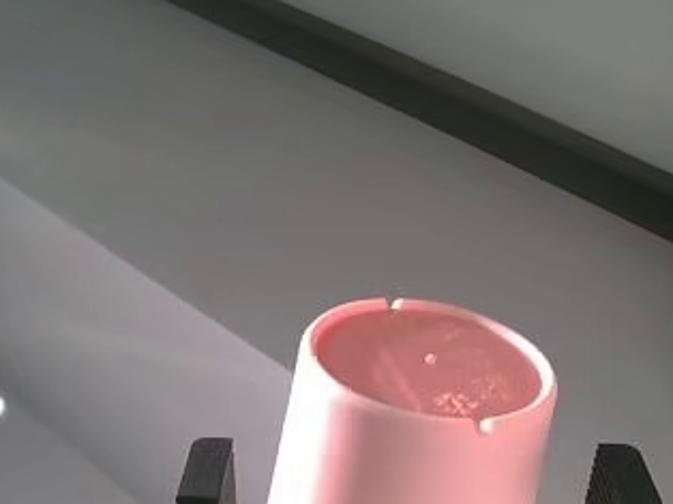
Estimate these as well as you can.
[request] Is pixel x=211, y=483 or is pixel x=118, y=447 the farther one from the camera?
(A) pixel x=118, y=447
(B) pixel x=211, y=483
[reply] (A) pixel x=118, y=447
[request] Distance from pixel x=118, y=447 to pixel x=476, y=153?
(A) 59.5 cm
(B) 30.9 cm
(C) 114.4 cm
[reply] (A) 59.5 cm
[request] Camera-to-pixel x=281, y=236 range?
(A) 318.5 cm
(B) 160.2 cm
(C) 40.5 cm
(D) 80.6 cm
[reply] (D) 80.6 cm
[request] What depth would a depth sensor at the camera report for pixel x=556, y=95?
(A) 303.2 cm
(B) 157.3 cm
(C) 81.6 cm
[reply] (C) 81.6 cm
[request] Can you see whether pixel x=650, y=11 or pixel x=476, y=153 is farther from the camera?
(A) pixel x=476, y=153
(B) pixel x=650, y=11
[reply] (A) pixel x=476, y=153
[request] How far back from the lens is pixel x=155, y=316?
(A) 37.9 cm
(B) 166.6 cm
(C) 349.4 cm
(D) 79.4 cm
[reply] (D) 79.4 cm
